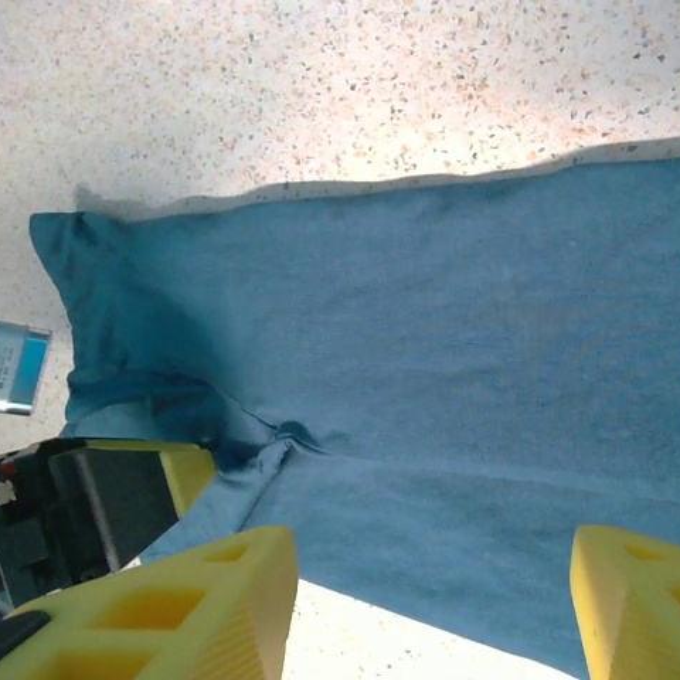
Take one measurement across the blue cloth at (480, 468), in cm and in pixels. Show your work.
Actual size ≈ 20.8 cm
Endpoints: (453, 185), (497, 646)
Size in the image = √((497 - 453)² + (646 - 185)²) = 463 px
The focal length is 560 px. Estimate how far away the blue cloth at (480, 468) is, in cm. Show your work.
Distance = focal length · actual size / size in the image = 560 · 20.8 / 463 = 25.2 cm
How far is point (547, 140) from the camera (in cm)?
21.9
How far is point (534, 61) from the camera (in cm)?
21.8
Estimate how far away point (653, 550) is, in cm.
7.9
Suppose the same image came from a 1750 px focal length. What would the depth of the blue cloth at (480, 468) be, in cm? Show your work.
Distance = focal length · actual size / size in the image = 1750 · 20.8 / 463 = 78.6 cm
